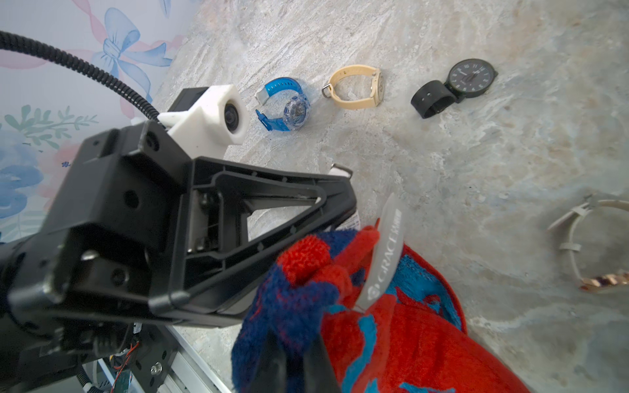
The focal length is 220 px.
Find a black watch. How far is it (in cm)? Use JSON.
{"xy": [472, 74], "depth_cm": 22.5}
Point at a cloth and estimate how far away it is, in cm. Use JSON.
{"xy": [405, 348], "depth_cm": 17.8}
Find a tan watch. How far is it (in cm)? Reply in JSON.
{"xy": [352, 70], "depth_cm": 28.3}
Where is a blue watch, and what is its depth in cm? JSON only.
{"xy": [293, 119], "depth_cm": 28.8}
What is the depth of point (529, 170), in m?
0.197
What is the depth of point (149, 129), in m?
0.091
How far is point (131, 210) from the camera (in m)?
0.084
